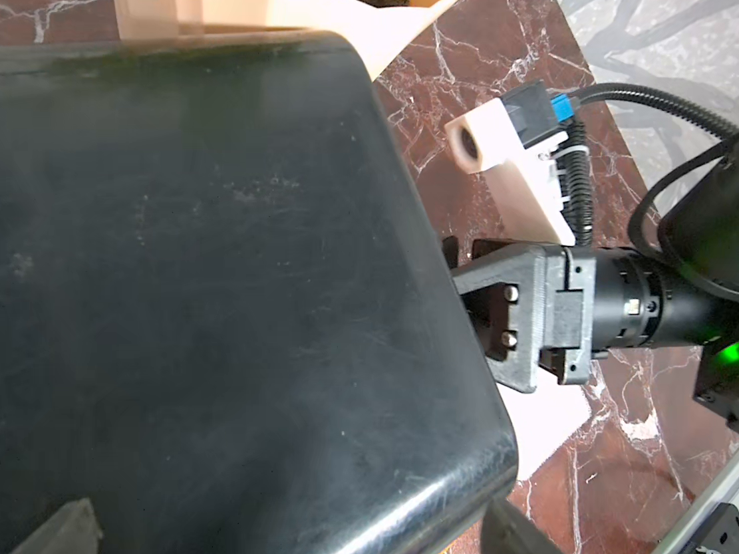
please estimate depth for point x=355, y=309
14.5 cm
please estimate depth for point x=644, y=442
52.3 cm
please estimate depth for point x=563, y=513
43.4 cm
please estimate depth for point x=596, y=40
73.5 cm
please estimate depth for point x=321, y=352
13.5 cm
